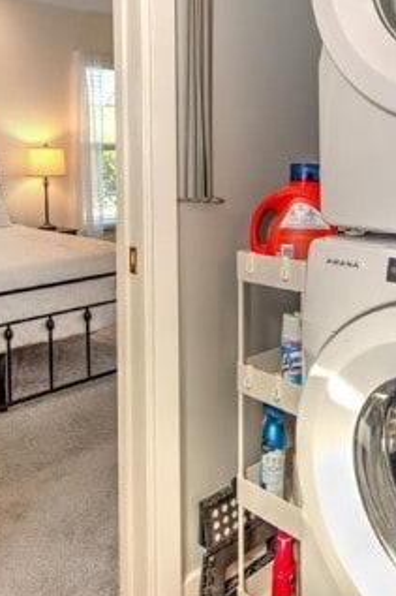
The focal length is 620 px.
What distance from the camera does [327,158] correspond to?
116cm

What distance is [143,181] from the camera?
143cm

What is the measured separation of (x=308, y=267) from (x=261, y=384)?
38cm

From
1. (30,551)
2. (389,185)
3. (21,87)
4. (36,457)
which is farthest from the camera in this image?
(21,87)

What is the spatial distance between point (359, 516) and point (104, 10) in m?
5.12

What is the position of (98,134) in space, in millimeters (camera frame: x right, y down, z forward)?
(-891, -1479, 5515)

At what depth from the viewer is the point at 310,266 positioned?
1183 mm

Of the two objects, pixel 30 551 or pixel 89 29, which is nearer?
pixel 30 551

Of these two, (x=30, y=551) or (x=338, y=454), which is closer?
(x=338, y=454)

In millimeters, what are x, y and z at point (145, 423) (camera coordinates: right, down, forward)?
(-110, 263, 1569)

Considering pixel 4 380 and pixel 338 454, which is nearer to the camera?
pixel 338 454

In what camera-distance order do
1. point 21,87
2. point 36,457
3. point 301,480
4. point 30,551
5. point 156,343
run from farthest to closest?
point 21,87 → point 36,457 → point 30,551 → point 156,343 → point 301,480

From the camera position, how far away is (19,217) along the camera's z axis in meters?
5.38

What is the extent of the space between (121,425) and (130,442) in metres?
0.05

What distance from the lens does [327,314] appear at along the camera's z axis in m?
1.17

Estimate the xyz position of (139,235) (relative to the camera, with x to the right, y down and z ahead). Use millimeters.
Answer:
(-131, -154, 1473)

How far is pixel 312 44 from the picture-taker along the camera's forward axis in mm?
1761

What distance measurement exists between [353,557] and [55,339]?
7.92 feet

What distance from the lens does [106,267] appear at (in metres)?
3.39

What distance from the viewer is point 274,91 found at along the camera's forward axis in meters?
1.67

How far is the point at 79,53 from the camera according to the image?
529cm

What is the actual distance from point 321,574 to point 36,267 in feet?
7.39

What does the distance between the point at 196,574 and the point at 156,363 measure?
1.81 ft
